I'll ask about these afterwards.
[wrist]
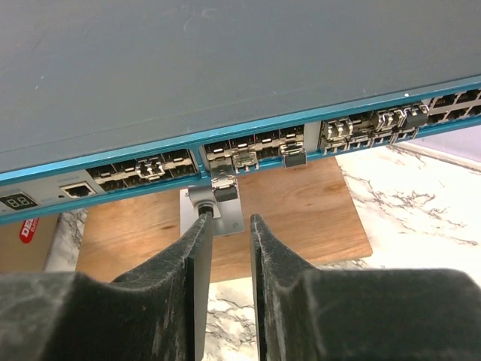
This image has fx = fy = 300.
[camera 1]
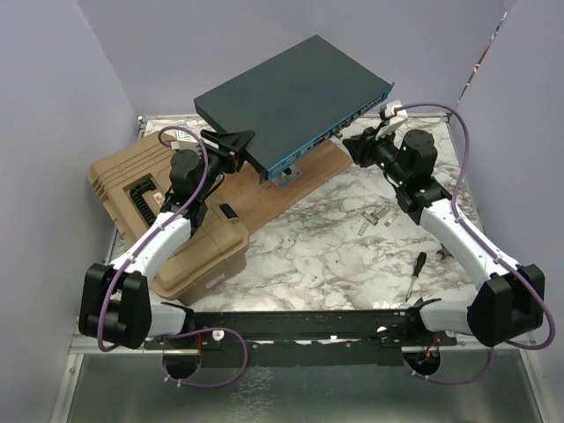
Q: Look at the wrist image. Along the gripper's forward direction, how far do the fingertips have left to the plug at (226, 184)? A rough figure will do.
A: Counting only the direction the gripper points, the plug at (226, 184) is ahead of the jaw tips by 3cm.
